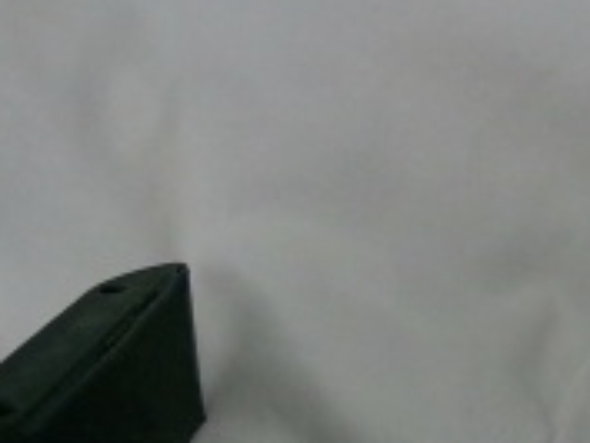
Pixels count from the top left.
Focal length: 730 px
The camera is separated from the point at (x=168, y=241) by 108 mm.
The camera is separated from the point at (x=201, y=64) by 133 mm.
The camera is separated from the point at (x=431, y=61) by 127 mm.
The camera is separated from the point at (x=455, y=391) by 86 mm.
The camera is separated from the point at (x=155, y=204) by 122 mm.
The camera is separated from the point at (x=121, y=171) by 127 mm.
